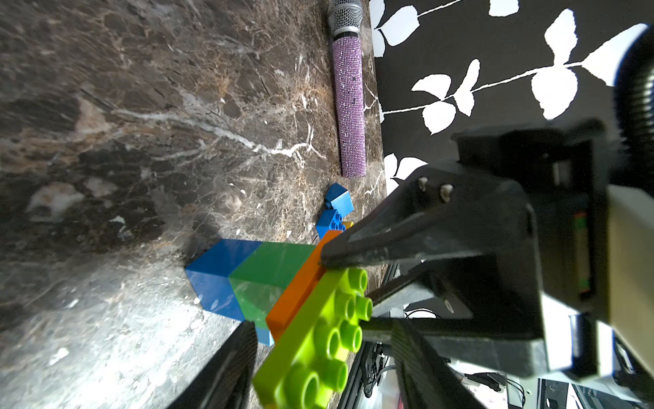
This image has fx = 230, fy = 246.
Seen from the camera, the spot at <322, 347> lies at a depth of 3.0 in.
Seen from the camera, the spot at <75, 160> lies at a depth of 3.9 in.
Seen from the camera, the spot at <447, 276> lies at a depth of 5.2 in.
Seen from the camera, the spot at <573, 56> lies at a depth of 18.9 in.
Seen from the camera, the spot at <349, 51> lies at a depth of 12.5 in.
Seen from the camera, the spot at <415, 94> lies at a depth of 24.7 in.
